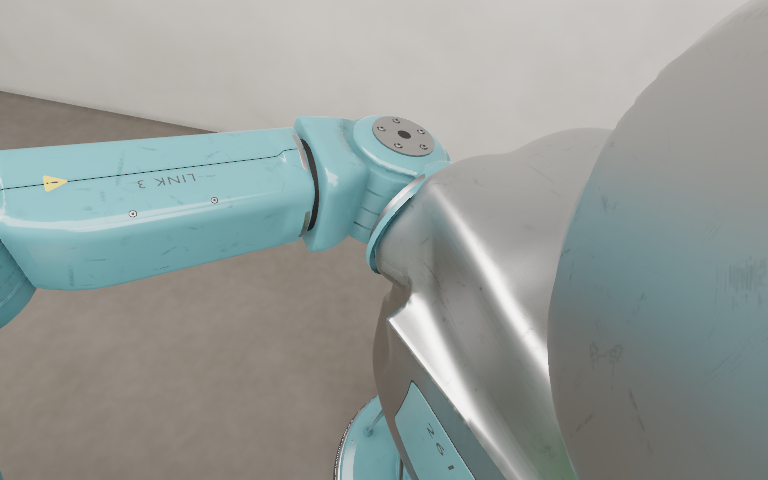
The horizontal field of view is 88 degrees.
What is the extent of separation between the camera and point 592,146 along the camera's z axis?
0.929 feet

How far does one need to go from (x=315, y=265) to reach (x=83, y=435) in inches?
35.12

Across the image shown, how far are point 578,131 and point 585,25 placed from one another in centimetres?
136.4

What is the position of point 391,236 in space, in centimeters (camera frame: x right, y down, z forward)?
(0.6, -0.3, 29.3)

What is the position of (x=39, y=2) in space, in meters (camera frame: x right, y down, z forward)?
(-1.383, -0.954, 1.597)

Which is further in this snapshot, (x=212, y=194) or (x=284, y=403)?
(x=284, y=403)

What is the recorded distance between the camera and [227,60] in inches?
66.11

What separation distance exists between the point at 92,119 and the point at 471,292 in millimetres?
2357

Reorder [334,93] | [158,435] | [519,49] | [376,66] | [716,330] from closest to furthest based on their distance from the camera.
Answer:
[716,330] < [158,435] < [519,49] < [376,66] < [334,93]

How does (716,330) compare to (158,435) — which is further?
(158,435)

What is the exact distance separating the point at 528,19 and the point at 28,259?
5.131 ft

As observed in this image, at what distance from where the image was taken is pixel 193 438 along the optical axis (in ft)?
3.971

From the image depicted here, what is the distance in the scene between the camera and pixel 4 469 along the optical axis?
3.652 ft

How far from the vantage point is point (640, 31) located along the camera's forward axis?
53.58 inches

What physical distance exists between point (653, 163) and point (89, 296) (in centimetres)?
176.3

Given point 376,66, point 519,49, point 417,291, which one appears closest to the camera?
point 417,291

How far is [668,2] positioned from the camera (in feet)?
4.206

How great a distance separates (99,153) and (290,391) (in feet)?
4.023

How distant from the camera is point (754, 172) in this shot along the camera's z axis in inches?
2.49

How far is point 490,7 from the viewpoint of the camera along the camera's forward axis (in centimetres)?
137.0

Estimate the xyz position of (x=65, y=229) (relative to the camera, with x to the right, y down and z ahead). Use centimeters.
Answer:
(-16.8, -0.6, 20.9)

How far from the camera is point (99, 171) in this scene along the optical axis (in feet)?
0.760

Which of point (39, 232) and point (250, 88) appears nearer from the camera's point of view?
point (39, 232)
